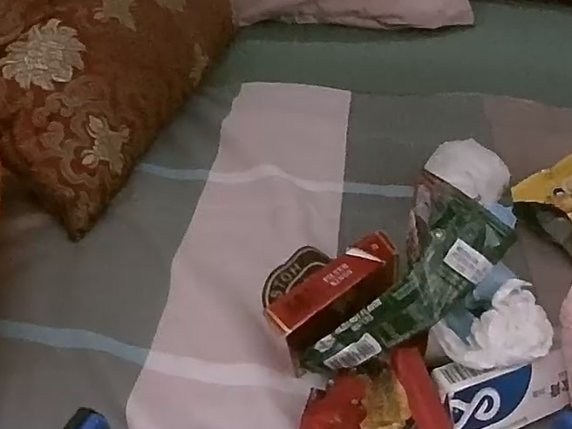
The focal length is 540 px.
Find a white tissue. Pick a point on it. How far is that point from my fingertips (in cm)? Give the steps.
Where the fingertips would meet: at (328, 403), depth ≈ 13.1 cm
White tissue: at (464, 164), depth ≈ 40.7 cm
Forward = object depth - fingertip depth = 40.7 - 13.1 = 27.6 cm
Right of the fingertips ≈ 10.6 cm
Down from the fingertips ≈ -11.3 cm
Distance = √(forward² + right² + down²) = √(27.6² + 10.6² + (-11.3)²) = 31.7 cm
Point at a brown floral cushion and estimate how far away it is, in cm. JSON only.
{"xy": [52, 22], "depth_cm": 39.8}
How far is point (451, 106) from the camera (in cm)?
58.4
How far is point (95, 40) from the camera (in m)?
0.422
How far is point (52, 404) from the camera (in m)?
0.313
